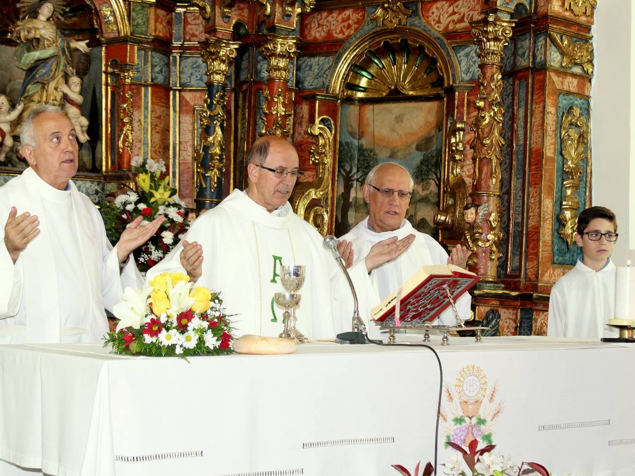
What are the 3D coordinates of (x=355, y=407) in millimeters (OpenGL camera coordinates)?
(159, -712, -3961)

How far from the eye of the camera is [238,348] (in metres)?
3.85

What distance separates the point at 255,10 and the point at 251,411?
736 centimetres

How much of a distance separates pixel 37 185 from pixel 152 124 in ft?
18.6

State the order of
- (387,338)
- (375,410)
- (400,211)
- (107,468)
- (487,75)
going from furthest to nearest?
(487,75)
(400,211)
(387,338)
(375,410)
(107,468)

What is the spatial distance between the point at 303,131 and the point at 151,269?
584 centimetres

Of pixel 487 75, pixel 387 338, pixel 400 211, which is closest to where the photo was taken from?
pixel 387 338

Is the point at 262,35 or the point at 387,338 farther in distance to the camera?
the point at 262,35

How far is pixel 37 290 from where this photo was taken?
4906 millimetres

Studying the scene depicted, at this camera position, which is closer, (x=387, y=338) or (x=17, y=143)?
(x=387, y=338)

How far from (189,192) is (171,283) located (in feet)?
23.3

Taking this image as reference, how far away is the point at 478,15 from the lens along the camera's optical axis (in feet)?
31.2

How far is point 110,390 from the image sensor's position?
135 inches

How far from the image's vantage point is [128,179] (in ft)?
34.2

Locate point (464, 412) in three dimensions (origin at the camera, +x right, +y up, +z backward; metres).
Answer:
(0.67, -0.79, -4.28)

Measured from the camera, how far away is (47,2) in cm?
1033

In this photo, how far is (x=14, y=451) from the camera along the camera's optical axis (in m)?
3.95

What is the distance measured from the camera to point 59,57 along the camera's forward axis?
10367 mm

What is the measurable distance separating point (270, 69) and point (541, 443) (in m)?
6.36

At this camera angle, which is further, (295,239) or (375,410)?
(295,239)

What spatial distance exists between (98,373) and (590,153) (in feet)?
22.3

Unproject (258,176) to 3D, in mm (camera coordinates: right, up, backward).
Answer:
(-340, 352, -5430)

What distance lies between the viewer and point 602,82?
905 cm
